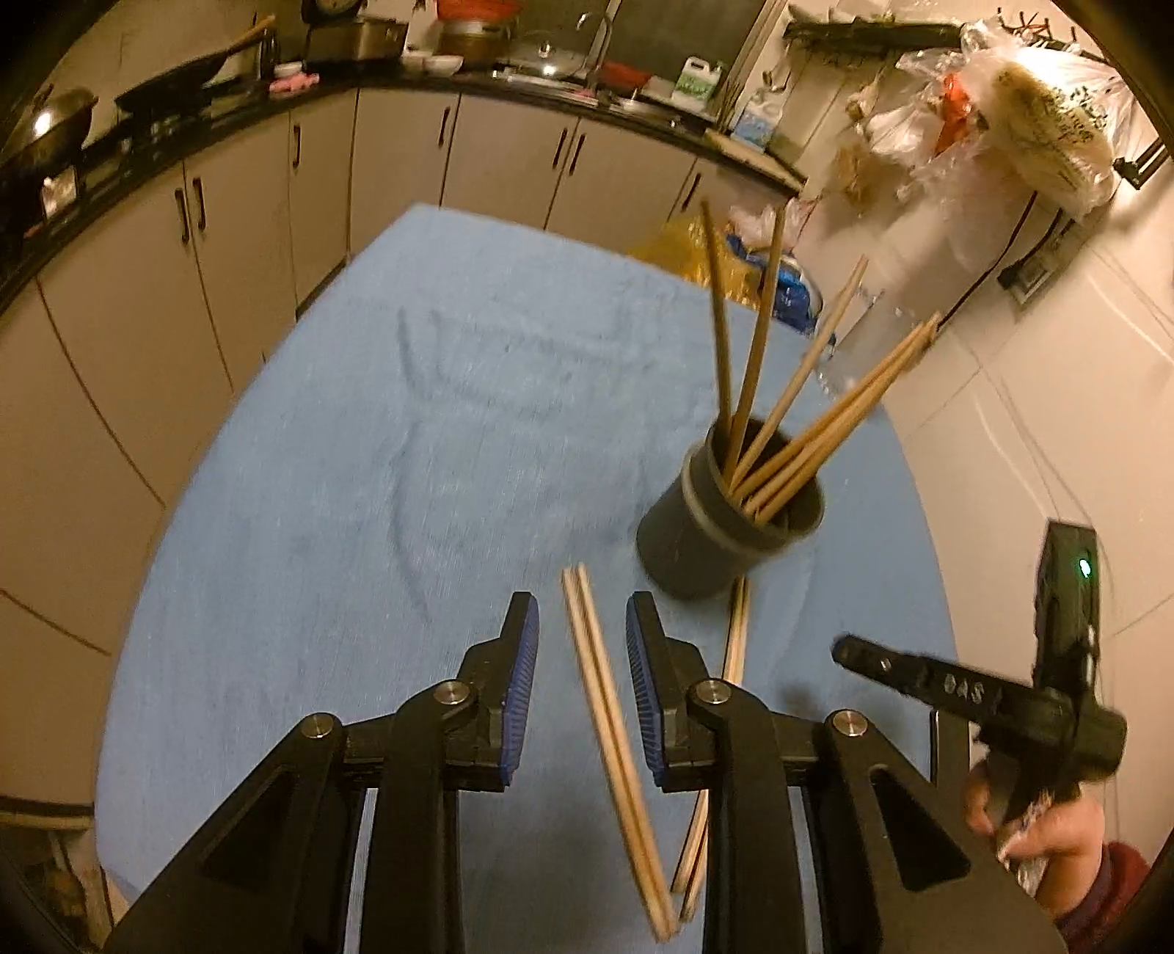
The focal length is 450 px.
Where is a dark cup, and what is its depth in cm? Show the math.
Location: (695, 538)
Edge pixels: (669, 486), (772, 556)
Apparent size = sqrt((772 - 669)**2 + (556 - 486)**2) = 125 px
Real size ~ 7.0 cm
Distance from the camera = focal length * real size / apparent size = 450 * 7.0 / 125 = 25.2 cm
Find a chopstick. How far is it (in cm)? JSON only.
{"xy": [577, 588], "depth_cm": 26.9}
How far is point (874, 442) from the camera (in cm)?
48.6
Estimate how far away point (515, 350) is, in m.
0.36
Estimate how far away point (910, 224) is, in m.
0.62
